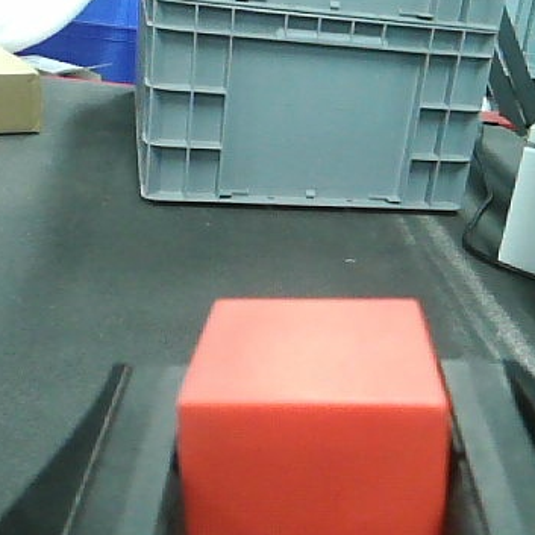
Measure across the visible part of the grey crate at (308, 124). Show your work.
Physical span ≈ 21.7 cm
Edges: (301, 203), (319, 15)
Span in the image = √((319 − 301)² + (203 − 15)²) = 189 px
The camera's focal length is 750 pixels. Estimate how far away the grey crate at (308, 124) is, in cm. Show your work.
Distance from the camera = focal length × physical span / span in the image = 750 × 21.7 / 189 = 86.1 cm
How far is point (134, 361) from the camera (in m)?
0.552
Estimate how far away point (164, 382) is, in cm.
11.3
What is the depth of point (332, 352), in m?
0.096
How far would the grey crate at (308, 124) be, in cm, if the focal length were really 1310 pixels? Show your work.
Distance from the camera = focal length × physical span / span in the image = 1310 × 21.7 / 189 = 150.4 cm
